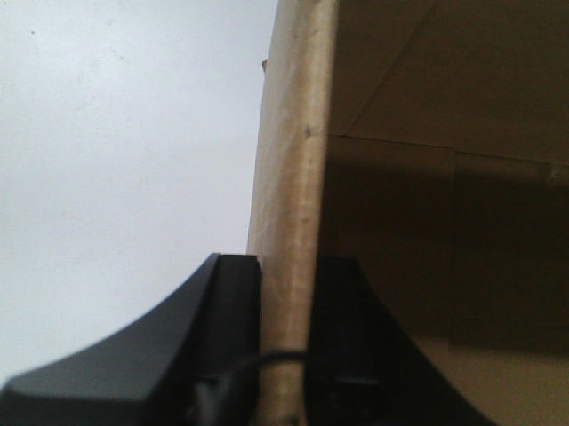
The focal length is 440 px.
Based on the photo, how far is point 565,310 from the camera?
1.153 ft

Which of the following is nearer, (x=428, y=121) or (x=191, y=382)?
(x=191, y=382)

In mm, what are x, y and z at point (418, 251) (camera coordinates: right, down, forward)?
(112, 45, 344)

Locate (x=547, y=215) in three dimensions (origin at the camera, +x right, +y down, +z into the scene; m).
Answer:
(0.229, 0.018, 0.372)

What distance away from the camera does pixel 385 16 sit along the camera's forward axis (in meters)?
0.172

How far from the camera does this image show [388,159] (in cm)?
35.5

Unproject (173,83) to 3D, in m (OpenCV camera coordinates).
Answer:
(-0.093, -0.102, 0.409)

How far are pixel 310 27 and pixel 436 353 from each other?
303 millimetres

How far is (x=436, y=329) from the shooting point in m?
0.334

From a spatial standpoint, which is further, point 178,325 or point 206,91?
point 206,91

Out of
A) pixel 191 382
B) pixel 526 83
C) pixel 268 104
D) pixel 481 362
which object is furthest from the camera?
pixel 481 362

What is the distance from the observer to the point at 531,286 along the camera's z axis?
0.357 metres

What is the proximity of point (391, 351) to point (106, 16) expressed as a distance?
1.413 feet

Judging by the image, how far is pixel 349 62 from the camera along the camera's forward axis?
0.722ft

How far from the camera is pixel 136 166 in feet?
1.246

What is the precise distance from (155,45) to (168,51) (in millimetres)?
13

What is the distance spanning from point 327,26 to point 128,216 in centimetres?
30.9

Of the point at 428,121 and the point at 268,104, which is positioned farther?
the point at 428,121

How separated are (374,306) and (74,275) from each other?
313 millimetres

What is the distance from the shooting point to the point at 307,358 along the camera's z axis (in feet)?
0.253

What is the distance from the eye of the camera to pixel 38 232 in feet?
1.157

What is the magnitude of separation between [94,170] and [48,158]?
0.039 metres

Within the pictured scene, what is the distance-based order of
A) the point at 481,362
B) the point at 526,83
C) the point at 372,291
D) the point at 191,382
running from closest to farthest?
the point at 191,382, the point at 372,291, the point at 526,83, the point at 481,362
